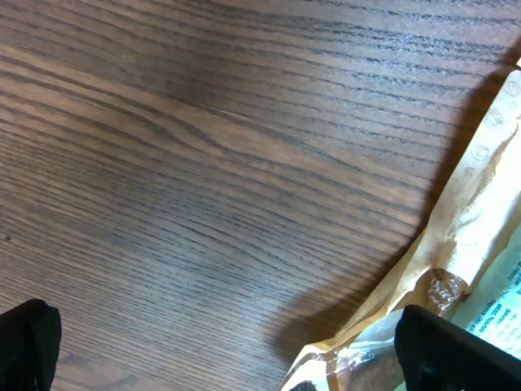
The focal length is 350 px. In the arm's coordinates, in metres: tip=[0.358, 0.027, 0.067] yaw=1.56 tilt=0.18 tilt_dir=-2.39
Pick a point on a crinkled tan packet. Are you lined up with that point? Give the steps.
Crinkled tan packet: at (516, 159)
Where the gripper would land: (242, 218)
Offset right in the image ~ 0.108 m
Offset up in the image ~ 0.034 m
Image right, in the arm's axes = (cos(yaw), sin(yaw)) = (cos(1.56), sin(1.56)) = (0.011, 1.000)
Image up, in the arm's axes = (-sin(yaw), cos(yaw)) = (-1.000, 0.011)
Move = offset right * image right + offset up * image up = 0.108 * (0.011, 1.000) + 0.034 * (-1.000, 0.011) = (-0.033, 0.108) m
Goal = tip + move = (0.358, 0.027) + (-0.033, 0.108) = (0.325, 0.135) m
Distance to move = sqrt((-0.033)**2 + 0.108**2) = 0.113 m
Lined up (within 0.02 m)? 0.113 >= 0.02, so no
